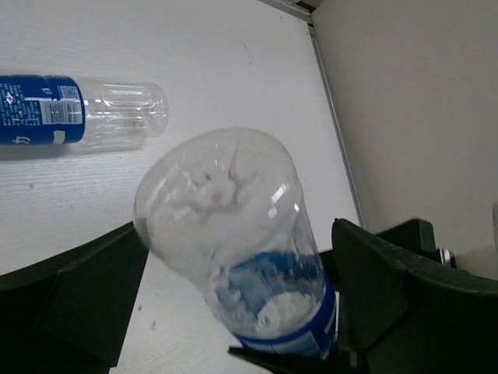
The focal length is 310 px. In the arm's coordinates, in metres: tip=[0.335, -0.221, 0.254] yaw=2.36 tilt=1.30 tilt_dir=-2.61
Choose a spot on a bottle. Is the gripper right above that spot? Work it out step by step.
Bottle: at (250, 284)
Where the gripper would land: (88, 258)
Error right in the image ≈ 0.022 m
Error up in the image ≈ -0.028 m
Image right, in the arm's axes = (cos(yaw), sin(yaw)) = (cos(2.36), sin(2.36)) = (-0.710, 0.704)
Image up, in the arm's axes = (-sin(yaw), cos(yaw)) = (-0.704, -0.710)
Move = error right × image right + error up × image up = 0.022 × (-0.710, 0.704) + (-0.028) × (-0.704, -0.710) = (0.004, 0.035) m
New position = tip + move = (0.335, -0.221) + (0.004, 0.035) = (0.339, -0.186) m
Distance to move = √(0.004² + 0.035²) = 0.035 m
Lined up (within 0.02 m)? 0.035 ≥ 0.02, so no
